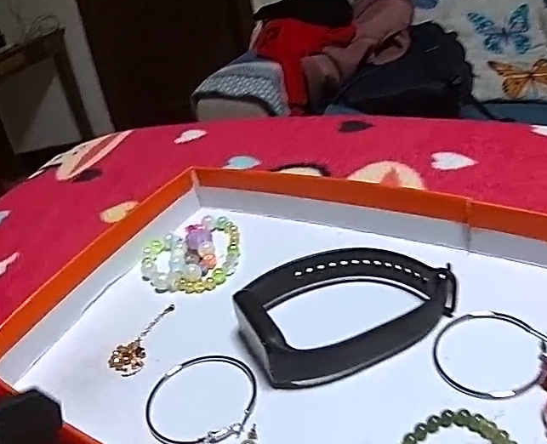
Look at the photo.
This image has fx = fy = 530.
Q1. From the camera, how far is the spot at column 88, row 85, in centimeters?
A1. 251.0 cm

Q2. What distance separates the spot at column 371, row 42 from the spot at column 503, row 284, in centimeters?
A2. 134.1 cm

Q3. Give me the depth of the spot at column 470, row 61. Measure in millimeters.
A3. 1450 mm

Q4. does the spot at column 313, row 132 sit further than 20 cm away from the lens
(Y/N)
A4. Y

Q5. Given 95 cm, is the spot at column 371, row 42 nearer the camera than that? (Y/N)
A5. N

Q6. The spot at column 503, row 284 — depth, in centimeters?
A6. 23.3 cm

